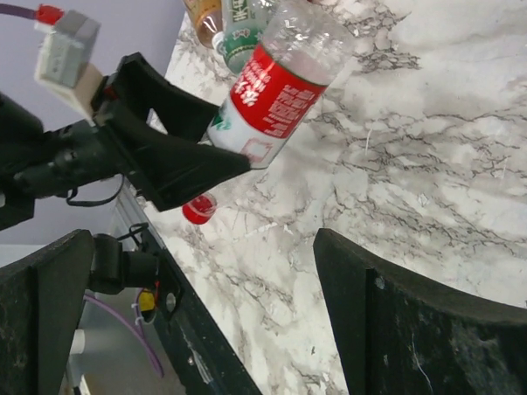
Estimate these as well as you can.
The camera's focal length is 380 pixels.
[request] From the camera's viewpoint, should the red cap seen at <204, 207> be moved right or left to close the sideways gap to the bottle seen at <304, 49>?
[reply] right
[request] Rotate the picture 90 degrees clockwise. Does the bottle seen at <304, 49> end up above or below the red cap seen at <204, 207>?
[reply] below
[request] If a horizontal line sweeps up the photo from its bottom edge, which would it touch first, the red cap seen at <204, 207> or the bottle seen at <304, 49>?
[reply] the red cap
